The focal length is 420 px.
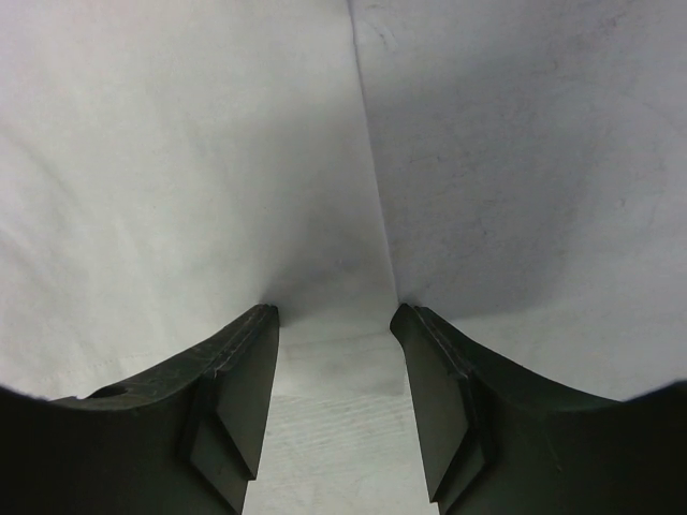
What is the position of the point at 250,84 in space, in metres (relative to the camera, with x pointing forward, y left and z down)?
(0.114, 0.025, -0.047)

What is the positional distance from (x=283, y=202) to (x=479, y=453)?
3.50 inches

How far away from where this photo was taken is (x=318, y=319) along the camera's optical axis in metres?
0.155

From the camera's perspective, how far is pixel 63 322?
16.1cm

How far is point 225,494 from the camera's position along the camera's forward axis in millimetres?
86

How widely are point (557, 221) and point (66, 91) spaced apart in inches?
5.87

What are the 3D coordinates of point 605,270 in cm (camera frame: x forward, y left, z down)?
(13.9, -8.8, 0.5)

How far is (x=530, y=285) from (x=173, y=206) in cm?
12.1

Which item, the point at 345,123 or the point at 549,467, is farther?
the point at 345,123

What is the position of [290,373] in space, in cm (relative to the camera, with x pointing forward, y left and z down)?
(17.0, 2.0, 4.7)

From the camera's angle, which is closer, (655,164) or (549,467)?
(549,467)

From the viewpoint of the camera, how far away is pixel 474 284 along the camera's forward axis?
144 mm

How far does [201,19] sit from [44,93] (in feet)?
0.168

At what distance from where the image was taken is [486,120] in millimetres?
116

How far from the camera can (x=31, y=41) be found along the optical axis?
11.1 cm

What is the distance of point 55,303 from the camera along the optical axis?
15.6 cm

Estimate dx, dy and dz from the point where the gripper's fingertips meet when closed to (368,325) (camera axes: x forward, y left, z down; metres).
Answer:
(0.006, -0.013, 0.007)

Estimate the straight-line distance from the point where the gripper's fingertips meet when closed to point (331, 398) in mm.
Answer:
49

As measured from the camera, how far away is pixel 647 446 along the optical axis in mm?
36

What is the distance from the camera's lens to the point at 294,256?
14.1cm

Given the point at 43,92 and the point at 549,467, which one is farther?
the point at 43,92

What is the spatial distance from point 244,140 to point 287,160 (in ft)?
0.044

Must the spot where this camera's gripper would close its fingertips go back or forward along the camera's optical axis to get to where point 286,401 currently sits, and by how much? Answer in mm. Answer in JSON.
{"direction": "forward", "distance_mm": 29}

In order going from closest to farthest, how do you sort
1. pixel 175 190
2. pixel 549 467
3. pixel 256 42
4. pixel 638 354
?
pixel 549 467 → pixel 256 42 → pixel 175 190 → pixel 638 354

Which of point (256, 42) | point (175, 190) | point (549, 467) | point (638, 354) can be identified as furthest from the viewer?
point (638, 354)

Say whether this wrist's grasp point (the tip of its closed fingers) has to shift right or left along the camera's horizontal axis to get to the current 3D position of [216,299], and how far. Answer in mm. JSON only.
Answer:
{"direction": "left", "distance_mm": 42}

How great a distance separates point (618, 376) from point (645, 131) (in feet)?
0.320
